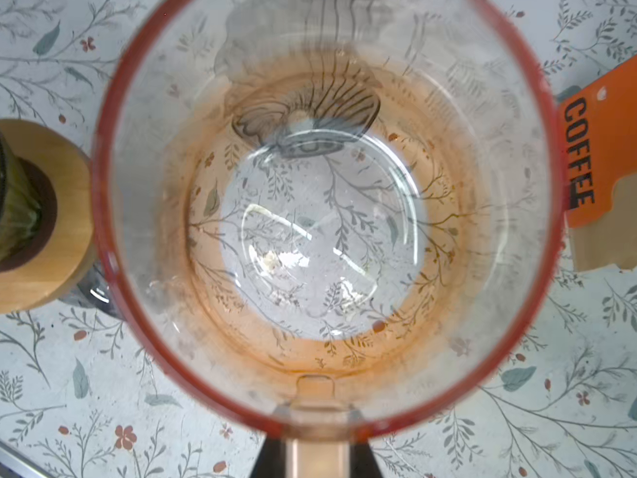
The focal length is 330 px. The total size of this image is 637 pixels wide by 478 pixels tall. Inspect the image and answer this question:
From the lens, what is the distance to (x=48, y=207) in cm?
17.8

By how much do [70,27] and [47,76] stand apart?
0.048 meters

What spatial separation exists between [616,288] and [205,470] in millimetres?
387

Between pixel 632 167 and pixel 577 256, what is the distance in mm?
82

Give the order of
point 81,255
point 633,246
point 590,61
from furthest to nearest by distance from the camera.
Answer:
point 590,61 → point 633,246 → point 81,255

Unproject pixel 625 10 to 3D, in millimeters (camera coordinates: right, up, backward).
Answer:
(305, 212, -332)

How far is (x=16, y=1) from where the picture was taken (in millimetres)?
306

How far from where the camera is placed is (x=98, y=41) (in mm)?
305

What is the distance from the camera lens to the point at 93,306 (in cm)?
20.0

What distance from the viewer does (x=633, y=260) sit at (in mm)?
256

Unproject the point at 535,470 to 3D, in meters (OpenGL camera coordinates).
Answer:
(0.184, -0.184, -0.273)

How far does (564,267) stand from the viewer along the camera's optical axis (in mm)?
297

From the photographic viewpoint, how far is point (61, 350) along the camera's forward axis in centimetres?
27.0

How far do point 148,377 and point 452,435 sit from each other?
0.259m

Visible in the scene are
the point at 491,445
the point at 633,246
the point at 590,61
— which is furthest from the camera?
the point at 590,61

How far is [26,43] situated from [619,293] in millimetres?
578

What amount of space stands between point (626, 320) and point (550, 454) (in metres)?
0.131

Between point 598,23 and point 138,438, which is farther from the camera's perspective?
point 598,23

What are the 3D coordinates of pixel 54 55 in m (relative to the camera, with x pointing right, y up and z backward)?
(-0.240, 0.156, -0.301)

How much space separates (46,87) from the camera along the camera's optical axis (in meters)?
0.297

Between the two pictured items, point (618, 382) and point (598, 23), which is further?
point (598, 23)

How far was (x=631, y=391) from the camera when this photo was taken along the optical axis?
28.5 centimetres
